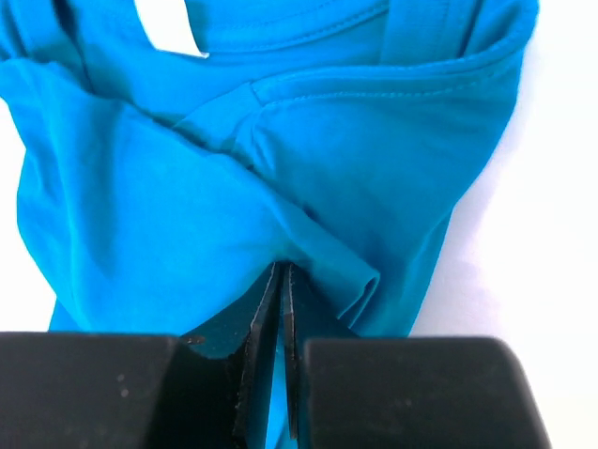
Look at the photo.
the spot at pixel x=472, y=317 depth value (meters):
0.124
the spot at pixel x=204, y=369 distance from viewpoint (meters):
0.042
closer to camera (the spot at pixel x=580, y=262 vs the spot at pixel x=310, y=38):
spot at pixel x=580, y=262
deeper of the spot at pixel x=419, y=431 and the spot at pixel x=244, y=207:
spot at pixel x=244, y=207
